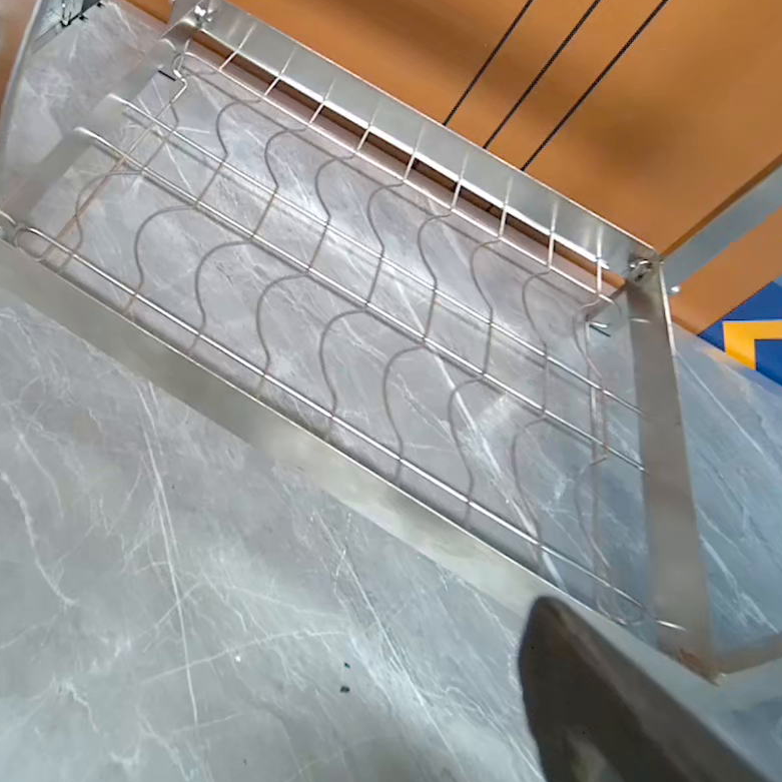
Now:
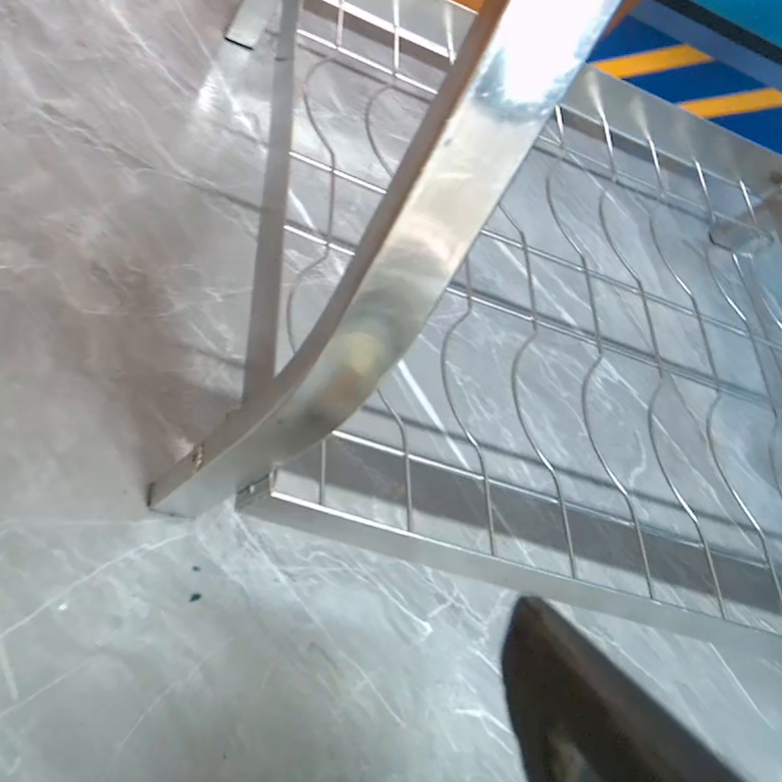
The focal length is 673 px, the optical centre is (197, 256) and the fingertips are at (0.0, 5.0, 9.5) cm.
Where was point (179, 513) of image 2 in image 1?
[336, 612]
